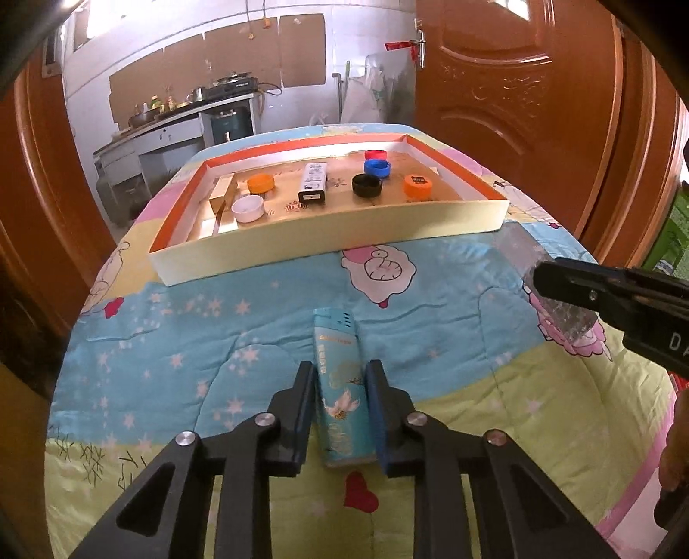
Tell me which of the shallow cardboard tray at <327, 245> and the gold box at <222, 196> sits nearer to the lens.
shallow cardboard tray
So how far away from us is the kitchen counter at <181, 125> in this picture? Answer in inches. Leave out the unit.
43.5
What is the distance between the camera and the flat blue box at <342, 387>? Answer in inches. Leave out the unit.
4.4
